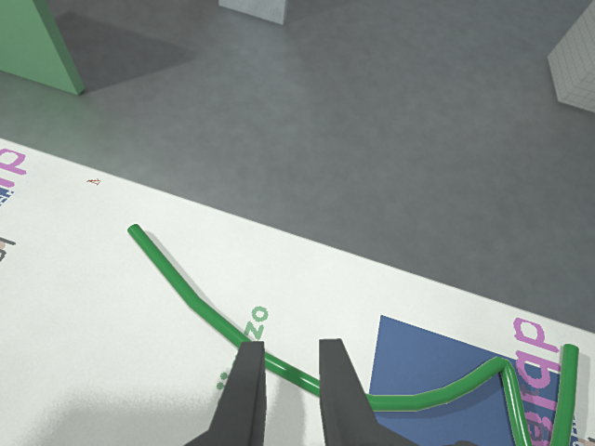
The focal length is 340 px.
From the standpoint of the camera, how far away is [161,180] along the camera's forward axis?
38.87 inches

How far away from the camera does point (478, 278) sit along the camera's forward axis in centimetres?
96.7

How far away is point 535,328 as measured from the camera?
0.168 m

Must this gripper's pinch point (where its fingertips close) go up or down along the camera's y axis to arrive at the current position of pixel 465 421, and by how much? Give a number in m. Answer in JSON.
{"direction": "down", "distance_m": 0.040}

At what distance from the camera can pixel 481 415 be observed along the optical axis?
0.469 feet

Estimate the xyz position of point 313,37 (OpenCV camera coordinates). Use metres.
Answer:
(0.073, -0.837, 1.514)

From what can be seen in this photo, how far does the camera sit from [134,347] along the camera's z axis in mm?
138

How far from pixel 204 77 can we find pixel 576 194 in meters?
1.434

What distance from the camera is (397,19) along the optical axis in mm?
1714

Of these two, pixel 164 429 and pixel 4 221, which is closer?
pixel 164 429

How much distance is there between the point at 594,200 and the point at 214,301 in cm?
154.0

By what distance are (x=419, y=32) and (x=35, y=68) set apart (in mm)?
1639

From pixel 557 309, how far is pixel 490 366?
3.435ft

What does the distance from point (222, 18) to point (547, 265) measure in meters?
1.582

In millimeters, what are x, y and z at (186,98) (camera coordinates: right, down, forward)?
(-394, -443, 1188)

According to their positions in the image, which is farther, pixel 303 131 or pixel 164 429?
pixel 303 131

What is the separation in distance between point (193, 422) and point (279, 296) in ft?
0.196

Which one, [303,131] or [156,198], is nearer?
[156,198]

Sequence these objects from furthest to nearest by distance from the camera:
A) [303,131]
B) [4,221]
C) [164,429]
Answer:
[303,131] > [4,221] > [164,429]

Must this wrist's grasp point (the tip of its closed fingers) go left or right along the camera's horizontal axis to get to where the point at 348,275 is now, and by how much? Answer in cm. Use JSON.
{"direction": "right", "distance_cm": 2.7}

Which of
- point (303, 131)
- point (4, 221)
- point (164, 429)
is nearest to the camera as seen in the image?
point (164, 429)

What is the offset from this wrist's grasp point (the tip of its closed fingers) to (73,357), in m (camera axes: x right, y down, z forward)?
(-0.087, 0.009, 0.035)

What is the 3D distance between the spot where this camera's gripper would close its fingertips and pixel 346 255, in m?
0.086

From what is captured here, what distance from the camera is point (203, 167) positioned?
1.035 m

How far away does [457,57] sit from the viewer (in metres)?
1.605

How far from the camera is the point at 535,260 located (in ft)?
3.378

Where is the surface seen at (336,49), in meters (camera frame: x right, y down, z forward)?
(0.171, -0.770, 1.488)
